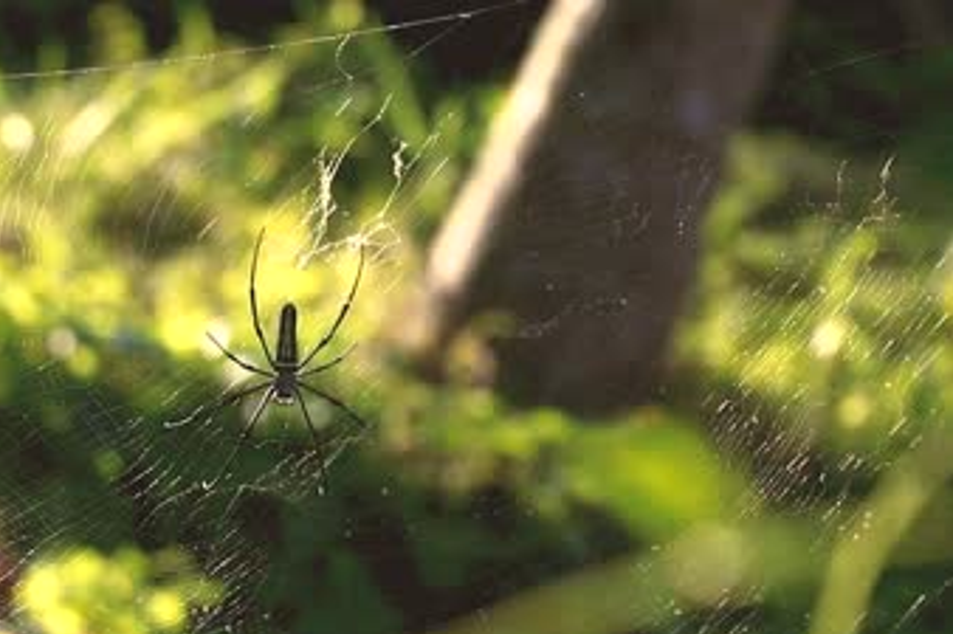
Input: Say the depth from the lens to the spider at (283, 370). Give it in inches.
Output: 51.0 inches
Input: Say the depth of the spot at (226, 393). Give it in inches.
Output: 52.7 inches
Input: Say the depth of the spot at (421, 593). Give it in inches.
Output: 50.7 inches
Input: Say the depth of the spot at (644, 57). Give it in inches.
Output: 53.3 inches
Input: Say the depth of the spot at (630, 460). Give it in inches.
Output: 48.8 inches
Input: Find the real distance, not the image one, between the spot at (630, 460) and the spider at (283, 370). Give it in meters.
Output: 0.166 meters
